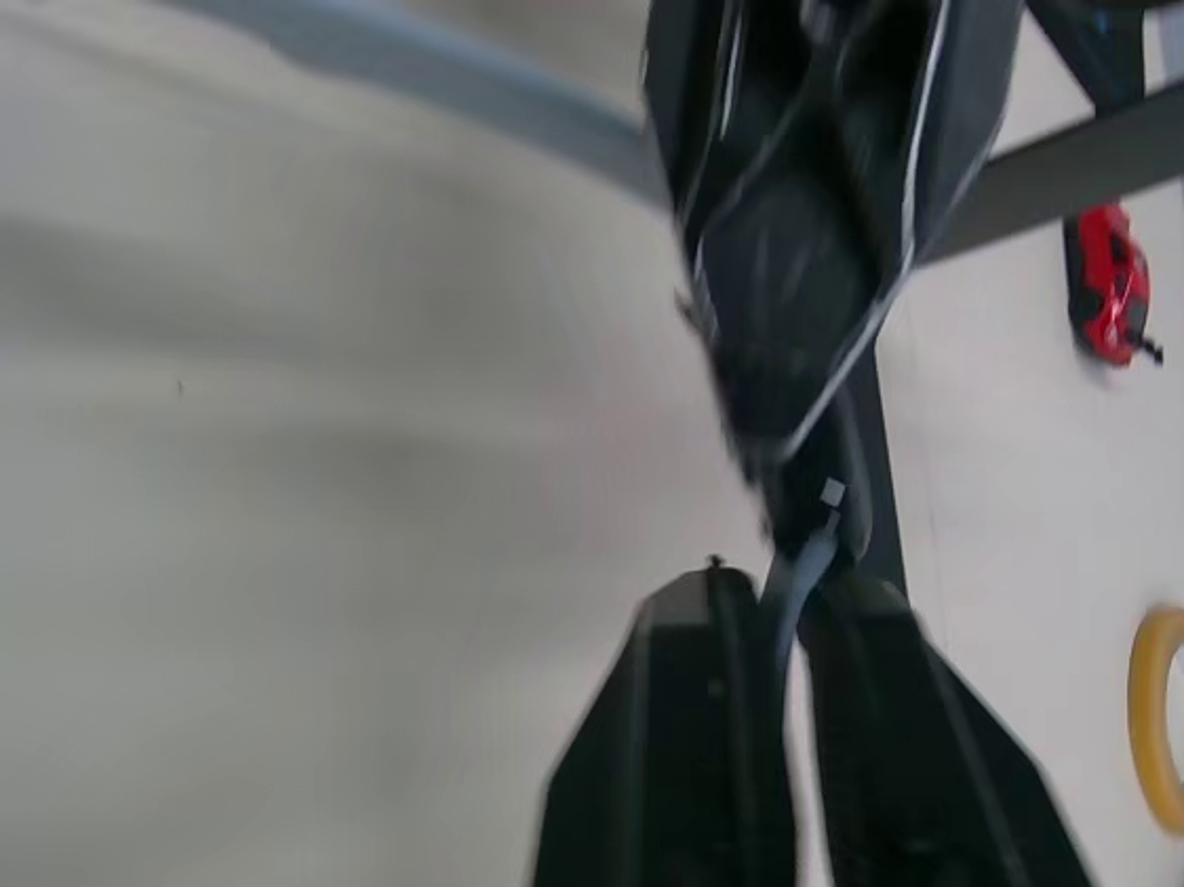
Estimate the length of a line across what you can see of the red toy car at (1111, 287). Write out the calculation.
Physical size ≈ 4.3 cm
Edges: (1068, 295), (1149, 281)
Size in the image = √((1149 − 1068)² + (295 − 281)²) = 82 px
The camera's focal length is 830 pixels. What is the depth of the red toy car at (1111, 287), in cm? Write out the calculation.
Depth = focal length × physical size / size in the image = 830 × 4.3 / 82 = 43.5 cm
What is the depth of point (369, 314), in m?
0.153
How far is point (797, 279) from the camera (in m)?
0.074
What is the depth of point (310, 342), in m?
0.144
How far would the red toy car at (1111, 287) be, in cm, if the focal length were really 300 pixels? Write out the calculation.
Depth = focal length × physical size / size in the image = 300 × 4.3 / 82 = 15.7 cm
